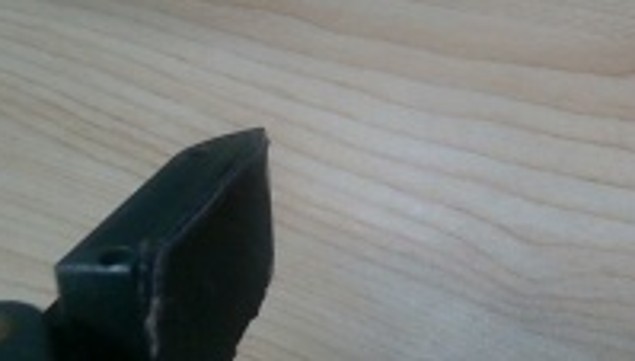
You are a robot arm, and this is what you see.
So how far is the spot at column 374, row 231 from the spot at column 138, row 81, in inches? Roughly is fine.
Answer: 4
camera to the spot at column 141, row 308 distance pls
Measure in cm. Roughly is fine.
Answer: 7
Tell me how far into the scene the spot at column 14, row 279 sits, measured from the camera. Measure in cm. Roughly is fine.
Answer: 18
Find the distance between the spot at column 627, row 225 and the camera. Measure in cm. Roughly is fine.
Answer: 14
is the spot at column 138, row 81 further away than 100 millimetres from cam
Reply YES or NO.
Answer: YES
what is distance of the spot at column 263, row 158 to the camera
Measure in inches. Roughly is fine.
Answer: 4
